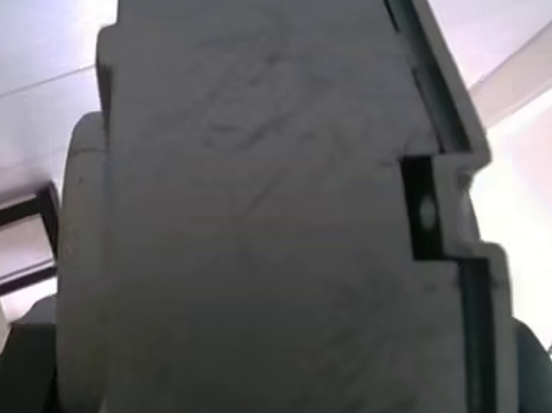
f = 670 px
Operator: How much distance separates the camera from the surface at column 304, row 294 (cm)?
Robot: 6.5 cm
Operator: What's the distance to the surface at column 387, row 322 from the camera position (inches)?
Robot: 2.4 in
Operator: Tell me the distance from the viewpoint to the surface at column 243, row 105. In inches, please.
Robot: 2.9 in
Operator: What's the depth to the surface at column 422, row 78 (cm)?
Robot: 7.8 cm
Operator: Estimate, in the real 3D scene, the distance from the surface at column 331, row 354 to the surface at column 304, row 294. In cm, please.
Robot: 0.6 cm
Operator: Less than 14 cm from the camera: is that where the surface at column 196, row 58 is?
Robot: yes
